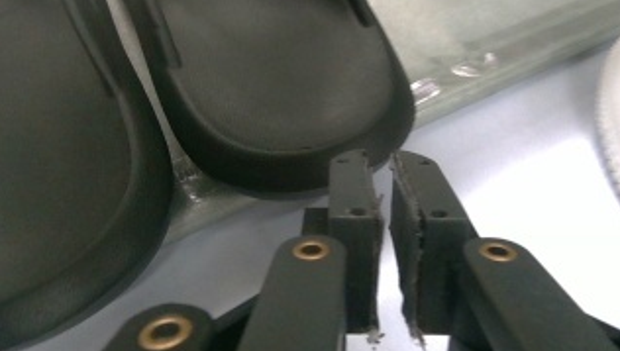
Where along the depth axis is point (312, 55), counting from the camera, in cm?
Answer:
In camera coordinates, point (312, 55) has a depth of 16.2 cm.
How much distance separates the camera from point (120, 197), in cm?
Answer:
Measured from the camera, point (120, 197) is 12.6 cm away.
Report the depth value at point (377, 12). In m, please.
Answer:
The camera is separated from point (377, 12) by 0.235 m.
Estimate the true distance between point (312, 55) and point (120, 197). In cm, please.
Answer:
A string stretched from point (312, 55) to point (120, 197) would measure 8.3 cm.
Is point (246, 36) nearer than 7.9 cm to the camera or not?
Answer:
nope
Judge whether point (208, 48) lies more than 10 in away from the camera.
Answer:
nope
